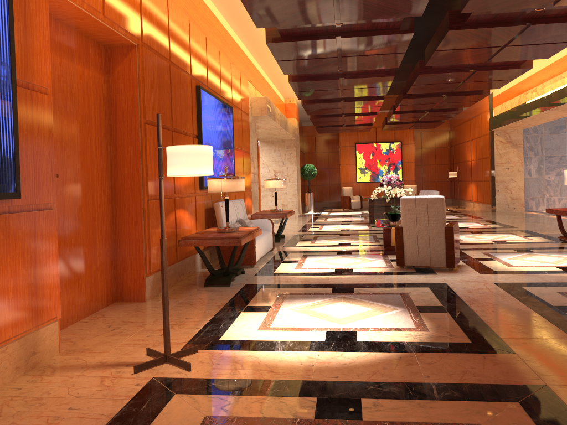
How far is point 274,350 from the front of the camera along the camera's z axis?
3449mm

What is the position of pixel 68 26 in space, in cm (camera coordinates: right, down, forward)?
(-192, -148, 437)

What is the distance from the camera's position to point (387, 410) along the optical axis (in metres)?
2.49

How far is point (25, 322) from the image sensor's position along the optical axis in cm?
311

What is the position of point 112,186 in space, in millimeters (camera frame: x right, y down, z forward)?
(-1770, -69, 5066)

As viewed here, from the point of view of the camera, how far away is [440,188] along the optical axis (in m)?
23.3

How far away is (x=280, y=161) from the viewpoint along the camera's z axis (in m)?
17.3

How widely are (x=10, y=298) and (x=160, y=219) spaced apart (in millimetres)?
1002

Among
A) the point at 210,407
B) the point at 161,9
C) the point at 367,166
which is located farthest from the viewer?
the point at 367,166

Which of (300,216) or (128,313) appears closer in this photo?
(128,313)

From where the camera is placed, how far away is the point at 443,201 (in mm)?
6096

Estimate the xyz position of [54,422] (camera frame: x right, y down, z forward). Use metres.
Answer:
(-1.16, 1.16, 2.48)

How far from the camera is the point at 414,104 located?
13653 millimetres

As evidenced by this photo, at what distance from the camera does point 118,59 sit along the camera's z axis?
503cm

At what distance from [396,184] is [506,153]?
5.38 metres

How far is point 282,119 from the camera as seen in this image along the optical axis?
13628 millimetres

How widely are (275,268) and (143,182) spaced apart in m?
2.49

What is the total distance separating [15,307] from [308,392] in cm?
186

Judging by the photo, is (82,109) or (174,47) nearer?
(82,109)

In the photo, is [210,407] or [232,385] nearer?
[210,407]

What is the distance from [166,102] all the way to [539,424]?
475 centimetres

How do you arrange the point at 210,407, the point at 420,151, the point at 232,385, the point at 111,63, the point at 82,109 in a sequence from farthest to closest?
1. the point at 420,151
2. the point at 111,63
3. the point at 82,109
4. the point at 232,385
5. the point at 210,407

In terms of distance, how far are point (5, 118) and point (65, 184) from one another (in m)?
1.42
